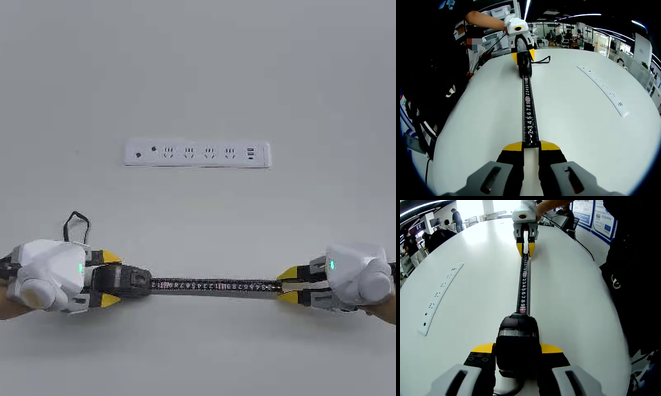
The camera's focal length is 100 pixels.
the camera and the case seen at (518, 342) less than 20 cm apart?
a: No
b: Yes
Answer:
b
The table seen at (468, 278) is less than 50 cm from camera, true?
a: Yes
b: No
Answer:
a
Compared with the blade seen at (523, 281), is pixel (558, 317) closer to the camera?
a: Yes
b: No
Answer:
a
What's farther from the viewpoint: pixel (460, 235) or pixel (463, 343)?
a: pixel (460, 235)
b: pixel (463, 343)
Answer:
a
